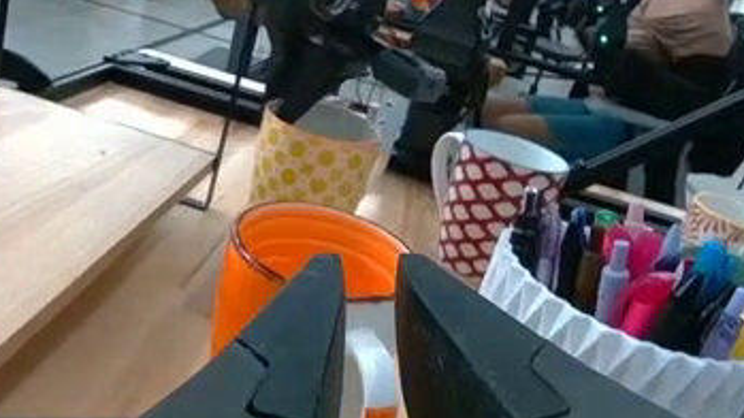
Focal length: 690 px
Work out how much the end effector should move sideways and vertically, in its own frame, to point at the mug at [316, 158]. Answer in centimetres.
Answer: Left: 1 cm; down: 11 cm.
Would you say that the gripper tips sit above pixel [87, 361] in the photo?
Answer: Yes.
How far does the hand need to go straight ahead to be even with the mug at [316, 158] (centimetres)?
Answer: 37 cm.
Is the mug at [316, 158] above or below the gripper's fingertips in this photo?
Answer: Above.
